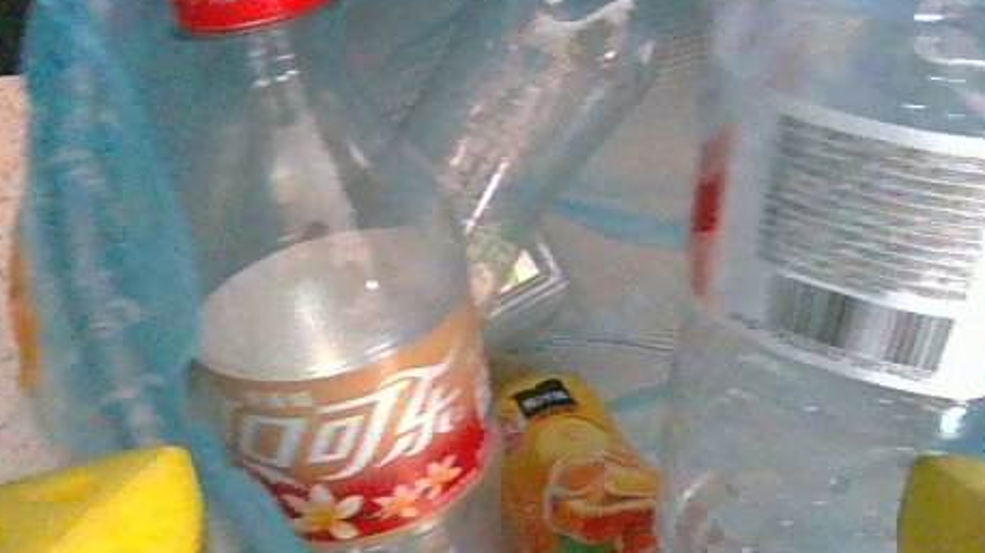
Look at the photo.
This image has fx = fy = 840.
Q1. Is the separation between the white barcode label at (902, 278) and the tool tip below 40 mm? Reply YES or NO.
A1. NO

